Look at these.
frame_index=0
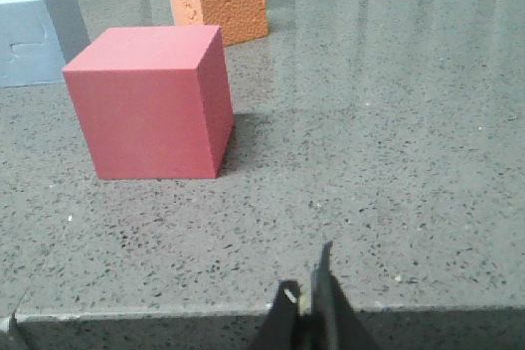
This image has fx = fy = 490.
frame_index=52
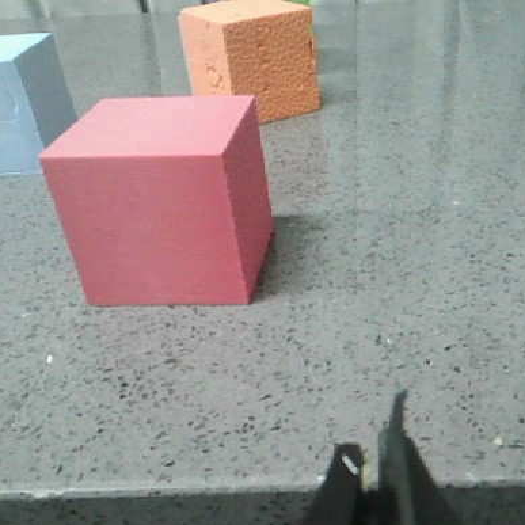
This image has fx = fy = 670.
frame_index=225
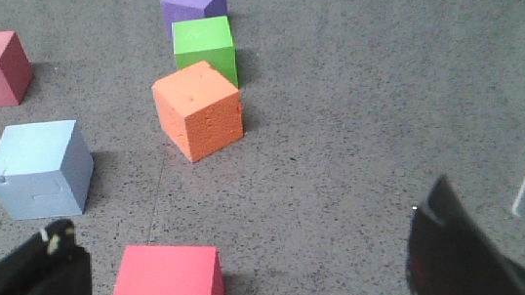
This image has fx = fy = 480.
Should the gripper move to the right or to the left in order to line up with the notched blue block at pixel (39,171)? left
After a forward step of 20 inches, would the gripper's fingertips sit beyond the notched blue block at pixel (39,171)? Yes.
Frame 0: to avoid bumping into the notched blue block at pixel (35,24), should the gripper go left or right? right
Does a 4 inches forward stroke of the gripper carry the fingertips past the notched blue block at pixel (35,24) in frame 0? No.
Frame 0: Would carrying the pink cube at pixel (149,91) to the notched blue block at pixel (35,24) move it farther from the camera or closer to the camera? farther
